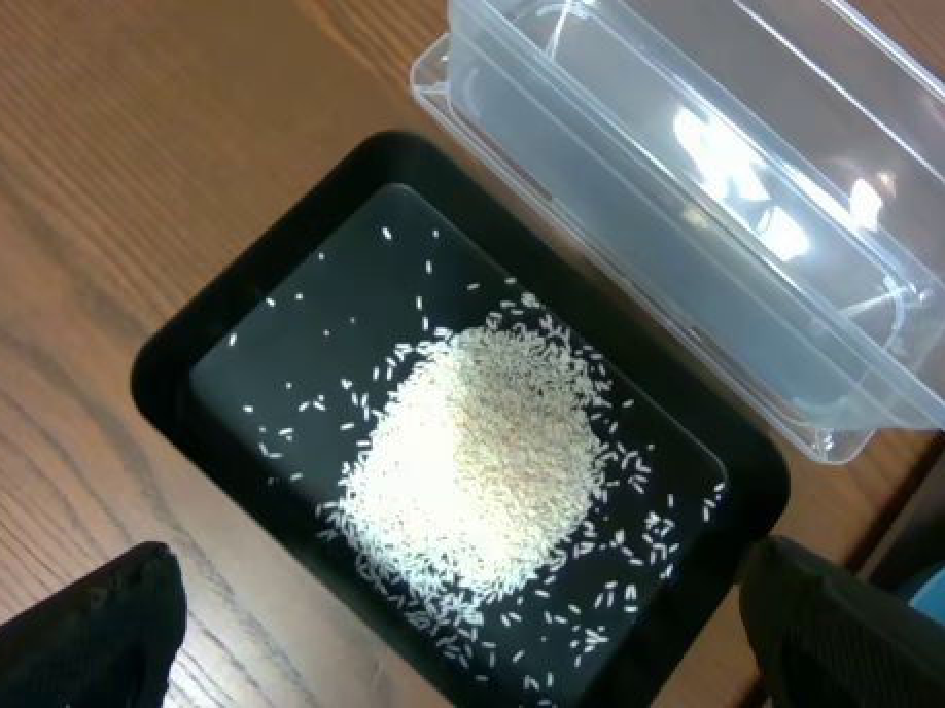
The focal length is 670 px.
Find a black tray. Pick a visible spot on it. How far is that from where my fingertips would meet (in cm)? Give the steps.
Where the fingertips would meet: at (452, 575), depth ≈ 9.5 cm
Black tray: at (313, 340), depth ≈ 34.4 cm
Forward = object depth − fingertip depth = 34.4 − 9.5 = 24.9 cm
Right of the fingertips ≈ -7.4 cm
Down from the fingertips ≈ -3.3 cm
Distance = √(forward² + right² + down²) = √(24.9² + (-7.4)² + (-3.3)²) = 26.2 cm
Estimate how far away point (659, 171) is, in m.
0.280
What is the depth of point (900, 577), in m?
0.355
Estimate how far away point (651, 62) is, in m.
0.406
